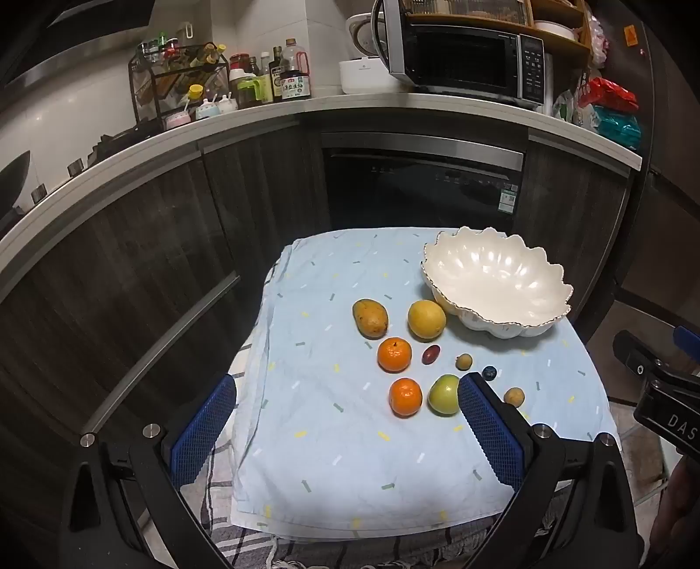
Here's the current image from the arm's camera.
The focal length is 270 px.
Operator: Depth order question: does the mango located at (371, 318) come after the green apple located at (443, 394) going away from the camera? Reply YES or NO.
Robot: YES
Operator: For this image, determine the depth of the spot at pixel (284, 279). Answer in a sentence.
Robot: Seen from the camera, the spot at pixel (284, 279) lies at a depth of 52 centimetres.
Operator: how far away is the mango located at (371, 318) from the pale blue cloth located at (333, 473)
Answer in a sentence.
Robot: From the pale blue cloth located at (333, 473) to the mango located at (371, 318) it is 22 centimetres.
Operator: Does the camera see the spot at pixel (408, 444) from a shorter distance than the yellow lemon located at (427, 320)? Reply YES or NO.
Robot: YES
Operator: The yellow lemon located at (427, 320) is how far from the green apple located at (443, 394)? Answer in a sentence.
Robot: Going straight from the green apple located at (443, 394) to the yellow lemon located at (427, 320) covers 12 centimetres.
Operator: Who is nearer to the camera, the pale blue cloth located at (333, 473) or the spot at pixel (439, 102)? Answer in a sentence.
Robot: The nearer to the camera, of the pale blue cloth located at (333, 473) and the spot at pixel (439, 102), is the pale blue cloth located at (333, 473).
